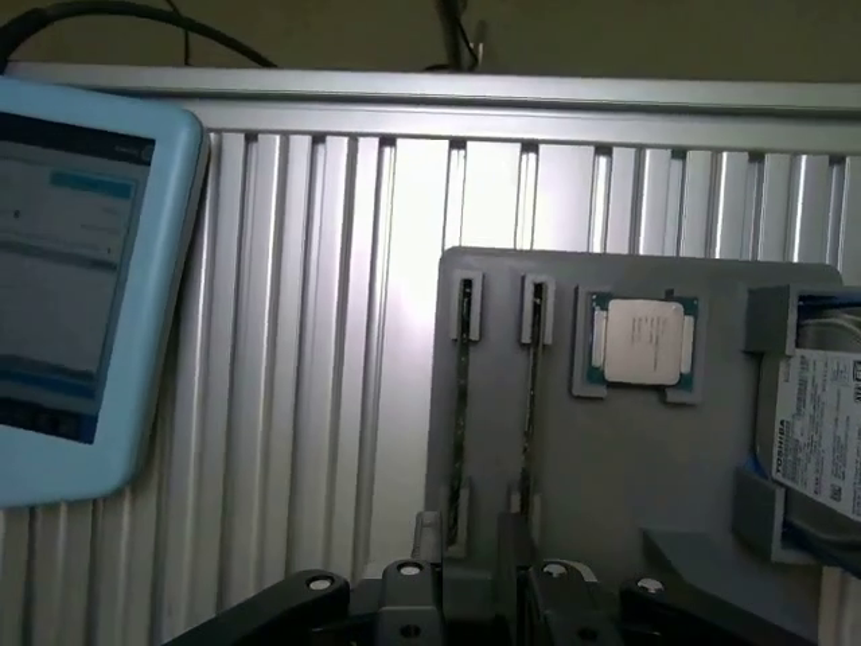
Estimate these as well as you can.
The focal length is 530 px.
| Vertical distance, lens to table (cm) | 29.1 |
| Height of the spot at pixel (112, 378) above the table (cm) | 3.5 |
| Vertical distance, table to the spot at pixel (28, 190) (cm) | 2.9 |
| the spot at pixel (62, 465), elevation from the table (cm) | 3.8 |
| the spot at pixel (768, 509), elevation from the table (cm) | 3.9 |
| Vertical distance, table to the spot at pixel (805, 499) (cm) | 5.5 |
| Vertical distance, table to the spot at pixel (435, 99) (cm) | 0.0 |
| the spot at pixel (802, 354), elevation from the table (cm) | 4.6 |
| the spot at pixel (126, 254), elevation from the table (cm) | 3.1 |
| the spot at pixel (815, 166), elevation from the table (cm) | 0.0 |
